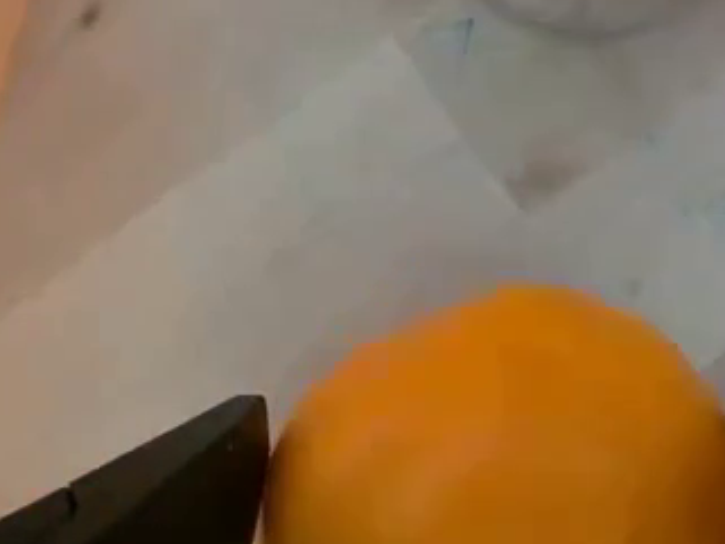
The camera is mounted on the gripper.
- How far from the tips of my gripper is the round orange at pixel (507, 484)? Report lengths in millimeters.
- 23 millimeters
